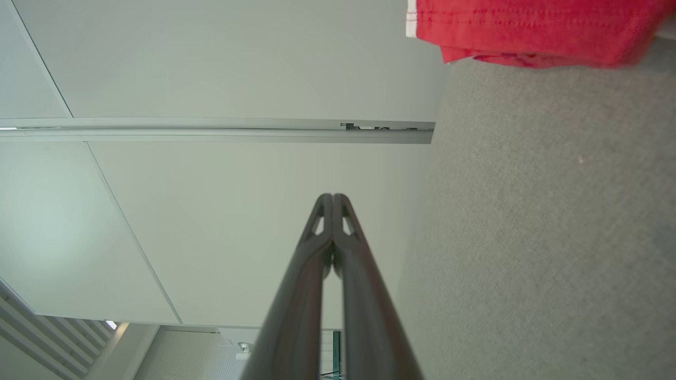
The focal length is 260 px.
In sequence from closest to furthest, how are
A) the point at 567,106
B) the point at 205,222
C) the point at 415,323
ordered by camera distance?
the point at 567,106, the point at 415,323, the point at 205,222

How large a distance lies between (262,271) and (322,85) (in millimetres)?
756

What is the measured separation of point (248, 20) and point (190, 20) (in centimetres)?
12.6

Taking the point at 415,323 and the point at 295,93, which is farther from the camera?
the point at 295,93

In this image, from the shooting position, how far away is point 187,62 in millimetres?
601

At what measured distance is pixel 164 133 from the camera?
2.290 feet

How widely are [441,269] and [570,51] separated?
28.5cm

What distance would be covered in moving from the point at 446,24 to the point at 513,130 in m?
0.102

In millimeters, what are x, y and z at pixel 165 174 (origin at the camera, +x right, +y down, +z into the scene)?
(-515, -39, 776)

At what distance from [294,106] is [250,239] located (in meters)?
0.516

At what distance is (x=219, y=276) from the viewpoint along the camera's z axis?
41.68 inches

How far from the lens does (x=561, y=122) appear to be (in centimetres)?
15.4

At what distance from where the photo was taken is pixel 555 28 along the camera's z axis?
0.097 meters

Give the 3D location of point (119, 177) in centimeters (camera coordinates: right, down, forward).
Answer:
(-67.1, -3.0, 78.8)

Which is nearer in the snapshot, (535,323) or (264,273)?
(535,323)

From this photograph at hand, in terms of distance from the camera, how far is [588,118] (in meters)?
0.136

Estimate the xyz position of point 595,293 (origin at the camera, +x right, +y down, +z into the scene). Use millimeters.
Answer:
(139, 57, 132)

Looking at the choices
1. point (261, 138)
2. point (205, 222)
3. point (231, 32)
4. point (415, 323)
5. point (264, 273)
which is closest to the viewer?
point (415, 323)

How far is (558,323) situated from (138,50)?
0.838 m

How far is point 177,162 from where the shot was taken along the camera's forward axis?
2.468 ft

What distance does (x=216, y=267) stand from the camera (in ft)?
3.364

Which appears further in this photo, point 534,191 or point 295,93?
point 295,93

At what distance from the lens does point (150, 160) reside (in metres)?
0.750
